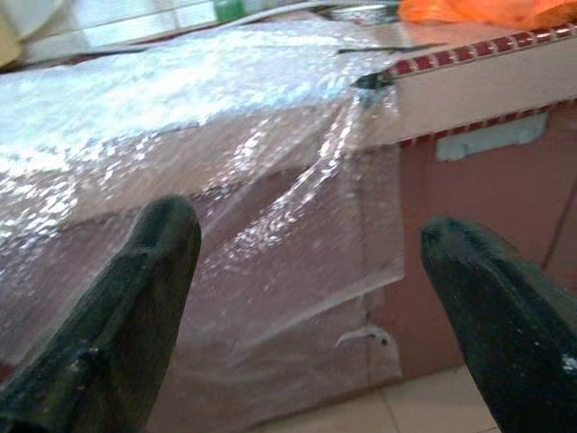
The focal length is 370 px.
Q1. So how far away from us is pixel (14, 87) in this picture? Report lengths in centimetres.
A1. Approx. 39.5 cm

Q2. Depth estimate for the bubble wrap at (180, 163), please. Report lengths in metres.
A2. Approx. 0.330 m

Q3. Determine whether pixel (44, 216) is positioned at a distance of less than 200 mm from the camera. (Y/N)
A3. N

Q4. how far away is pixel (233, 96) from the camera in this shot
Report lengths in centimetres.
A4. Approx. 31.6 cm

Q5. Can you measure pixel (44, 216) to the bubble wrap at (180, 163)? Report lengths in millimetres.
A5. Approx. 143 mm

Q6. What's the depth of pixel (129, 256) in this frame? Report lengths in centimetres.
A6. Approx. 7.2 cm

